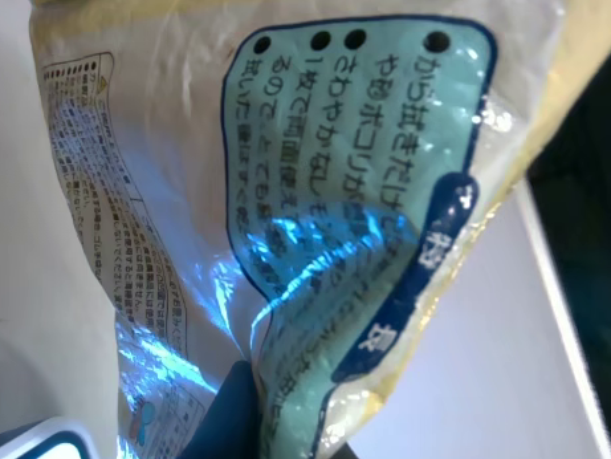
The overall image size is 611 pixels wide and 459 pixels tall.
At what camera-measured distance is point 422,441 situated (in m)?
0.261

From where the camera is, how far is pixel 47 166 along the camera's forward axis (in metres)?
0.261

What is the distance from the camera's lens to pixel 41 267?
261 millimetres

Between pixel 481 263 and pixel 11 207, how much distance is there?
0.957ft

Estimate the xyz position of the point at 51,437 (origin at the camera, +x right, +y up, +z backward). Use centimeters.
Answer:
(-13.2, -10.8, -21.1)

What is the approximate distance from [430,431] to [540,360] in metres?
0.075

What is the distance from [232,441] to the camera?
0.199 feet

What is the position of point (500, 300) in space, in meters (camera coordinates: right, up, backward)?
(0.111, -0.041, -0.257)

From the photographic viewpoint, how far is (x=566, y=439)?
0.853 ft

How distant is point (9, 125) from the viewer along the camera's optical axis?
10.17 inches

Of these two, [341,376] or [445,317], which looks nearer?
[341,376]

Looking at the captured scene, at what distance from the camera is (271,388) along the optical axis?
0.073 metres

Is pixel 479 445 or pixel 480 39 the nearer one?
pixel 480 39

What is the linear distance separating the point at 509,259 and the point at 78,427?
0.261 meters

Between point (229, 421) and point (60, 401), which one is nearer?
point (229, 421)

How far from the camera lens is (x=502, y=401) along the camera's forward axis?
0.851 ft

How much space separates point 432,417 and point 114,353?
7.80 inches

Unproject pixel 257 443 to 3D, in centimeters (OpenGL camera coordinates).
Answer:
(-0.7, -3.1, -6.3)

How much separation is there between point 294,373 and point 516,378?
9.21 inches

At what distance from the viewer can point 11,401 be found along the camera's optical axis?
0.864 feet

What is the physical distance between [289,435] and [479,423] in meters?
0.238
